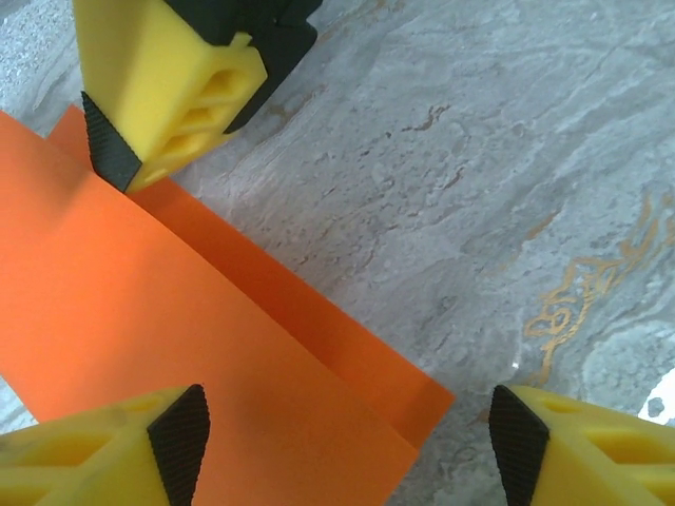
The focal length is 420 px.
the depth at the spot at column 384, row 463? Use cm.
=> It's 11.1 cm away.
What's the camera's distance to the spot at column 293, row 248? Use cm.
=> That's 13.5 cm.
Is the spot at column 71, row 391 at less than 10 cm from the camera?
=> no
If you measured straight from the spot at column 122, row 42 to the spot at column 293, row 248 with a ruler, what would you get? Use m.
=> Roughly 0.071 m.
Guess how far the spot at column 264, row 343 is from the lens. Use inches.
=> Looks like 5.0 in.
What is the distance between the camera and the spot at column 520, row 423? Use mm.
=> 78 mm or so.
